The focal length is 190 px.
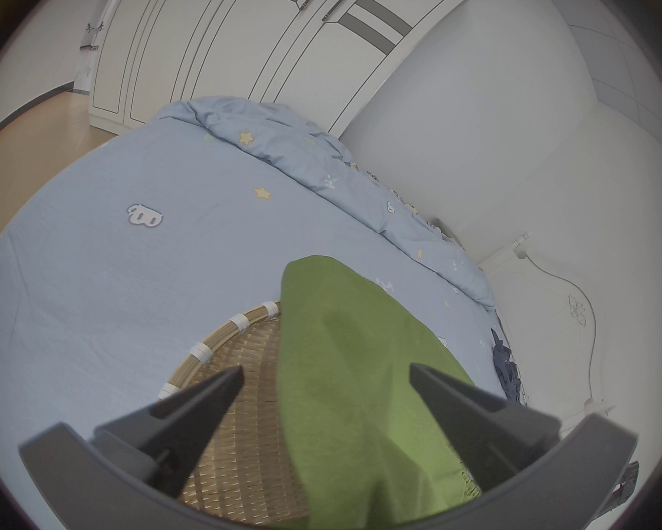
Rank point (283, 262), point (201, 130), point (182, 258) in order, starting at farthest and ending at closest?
point (201, 130), point (283, 262), point (182, 258)

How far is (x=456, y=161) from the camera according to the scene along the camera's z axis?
129.9 centimetres

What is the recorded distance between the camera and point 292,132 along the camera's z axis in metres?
0.467

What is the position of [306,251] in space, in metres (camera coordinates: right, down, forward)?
(-0.041, -0.023, 0.314)

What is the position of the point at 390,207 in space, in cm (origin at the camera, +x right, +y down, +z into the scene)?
(19.2, -18.5, 59.2)

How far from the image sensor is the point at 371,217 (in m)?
0.516

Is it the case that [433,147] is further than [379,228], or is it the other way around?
[433,147]

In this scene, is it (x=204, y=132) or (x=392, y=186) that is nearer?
(x=204, y=132)

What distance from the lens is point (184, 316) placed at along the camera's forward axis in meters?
0.155

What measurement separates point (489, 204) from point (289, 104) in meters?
1.956

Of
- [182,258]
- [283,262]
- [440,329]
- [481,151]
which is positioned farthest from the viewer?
[481,151]

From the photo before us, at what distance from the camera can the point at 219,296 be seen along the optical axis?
0.621 feet

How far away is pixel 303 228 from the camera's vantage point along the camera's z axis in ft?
1.130

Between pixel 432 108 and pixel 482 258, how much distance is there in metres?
1.298

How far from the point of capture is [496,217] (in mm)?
1473

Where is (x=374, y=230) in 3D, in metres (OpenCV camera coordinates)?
(0.121, -0.095, 0.527)

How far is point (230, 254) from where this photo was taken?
22.6cm

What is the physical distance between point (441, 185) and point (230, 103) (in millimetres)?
1644

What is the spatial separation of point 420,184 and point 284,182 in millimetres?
1463

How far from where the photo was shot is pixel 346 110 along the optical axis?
71.9 centimetres

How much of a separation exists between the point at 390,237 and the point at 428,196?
4.372 feet

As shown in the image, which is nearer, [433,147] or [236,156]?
[236,156]

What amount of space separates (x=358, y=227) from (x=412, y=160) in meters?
1.252
